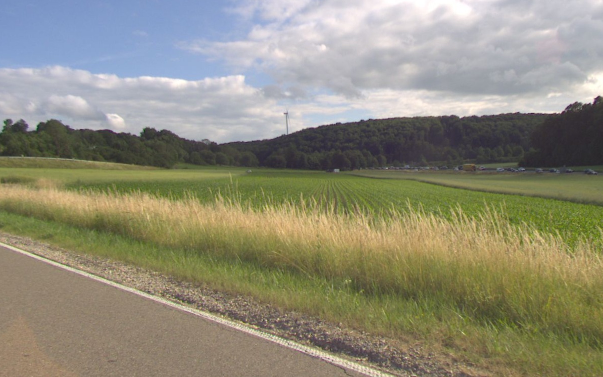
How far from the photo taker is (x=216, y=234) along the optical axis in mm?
9779

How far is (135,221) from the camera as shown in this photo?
39.7 ft

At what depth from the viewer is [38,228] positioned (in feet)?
44.6

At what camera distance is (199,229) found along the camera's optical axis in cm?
1218

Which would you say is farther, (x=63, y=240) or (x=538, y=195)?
(x=538, y=195)

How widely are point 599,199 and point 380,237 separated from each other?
161ft

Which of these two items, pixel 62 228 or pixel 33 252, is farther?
pixel 62 228

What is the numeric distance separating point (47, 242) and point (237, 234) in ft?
16.0

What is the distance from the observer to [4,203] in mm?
20508

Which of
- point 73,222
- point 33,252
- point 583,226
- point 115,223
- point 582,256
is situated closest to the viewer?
point 33,252

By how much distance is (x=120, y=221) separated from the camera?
42.4 feet

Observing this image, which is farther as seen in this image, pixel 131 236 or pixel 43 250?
pixel 131 236

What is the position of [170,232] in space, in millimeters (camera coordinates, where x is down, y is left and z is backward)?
(917, 2802, -11341)

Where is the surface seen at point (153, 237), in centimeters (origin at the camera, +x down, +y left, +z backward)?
(101, 317, -1135)

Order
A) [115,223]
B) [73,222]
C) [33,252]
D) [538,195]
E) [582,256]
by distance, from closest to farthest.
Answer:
[33,252] < [115,223] < [73,222] < [582,256] < [538,195]

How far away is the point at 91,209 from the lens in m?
14.0

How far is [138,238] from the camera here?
11.8 m

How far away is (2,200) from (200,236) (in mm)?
14749

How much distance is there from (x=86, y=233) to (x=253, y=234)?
5.09m

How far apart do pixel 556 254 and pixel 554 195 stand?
4638 cm

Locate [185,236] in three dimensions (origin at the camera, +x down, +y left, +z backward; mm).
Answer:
(975, 2414, -10992)

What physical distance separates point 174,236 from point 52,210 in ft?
25.8

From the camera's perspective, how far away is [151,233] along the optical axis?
11.4 meters
